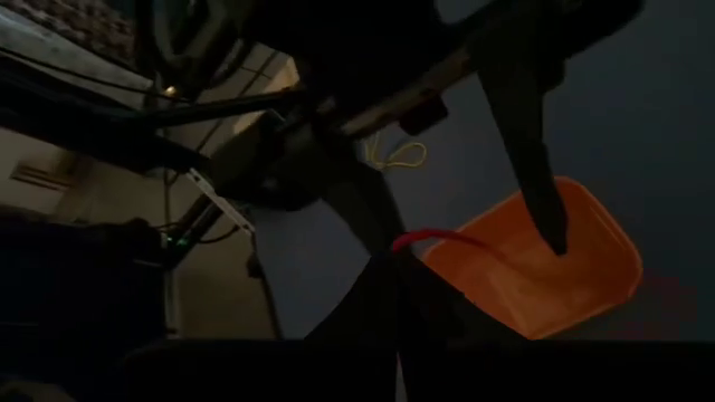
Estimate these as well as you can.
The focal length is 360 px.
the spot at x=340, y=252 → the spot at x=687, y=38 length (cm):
41
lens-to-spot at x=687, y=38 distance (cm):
31
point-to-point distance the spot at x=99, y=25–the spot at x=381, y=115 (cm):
443
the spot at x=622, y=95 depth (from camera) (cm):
33
